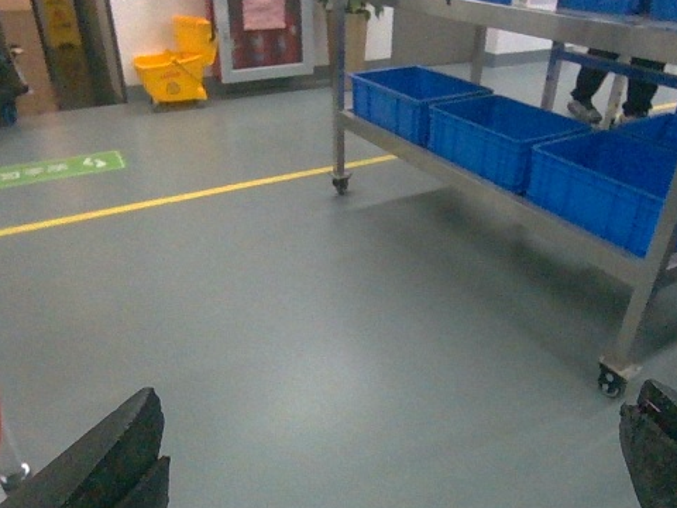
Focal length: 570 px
Q1. I'm wondering how far the point at (143, 496) is from the point at (518, 216).
[A] 1.63 meters
[B] 2.88 meters
A1. A

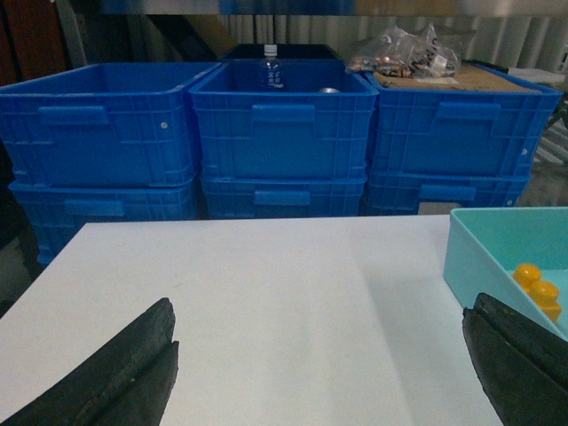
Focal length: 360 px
Q2. I'm wondering how far the point at (237, 143) is from the point at (135, 376).
[A] 0.57 meters
[B] 0.83 meters
[C] 1.22 meters
[D] 1.78 meters
A2. A

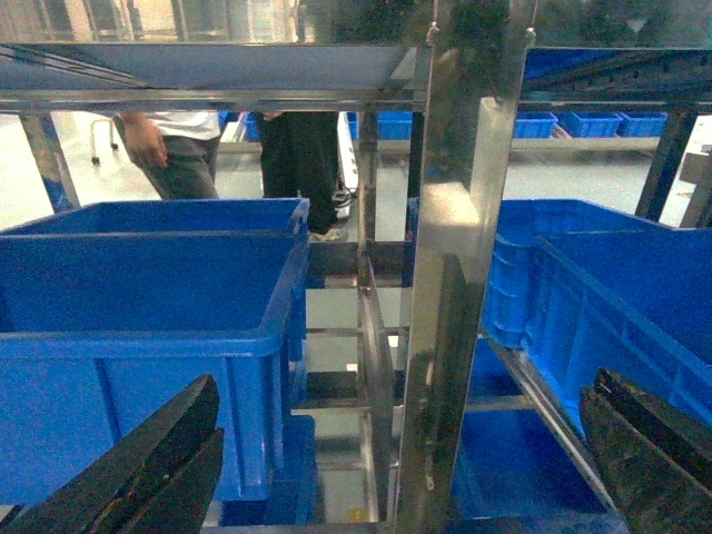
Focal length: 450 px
Q3. I'm wondering how far the point at (537, 209) is from the point at (184, 419).
[A] 0.72 meters
[B] 1.55 meters
[C] 1.06 meters
[D] 2.27 meters
A3. C

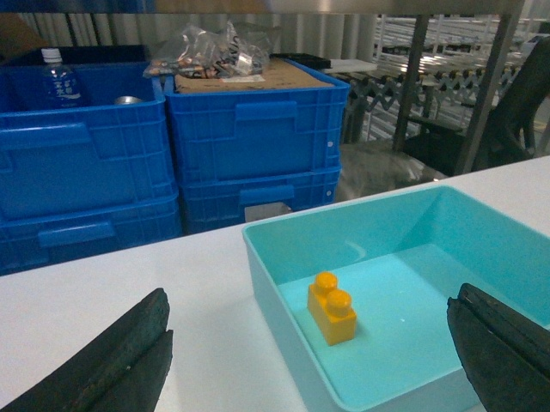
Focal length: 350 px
Q4. I'm wondering how far the point at (226, 190) is from the point at (52, 22).
[A] 0.71 meters
[B] 1.55 meters
A4. B

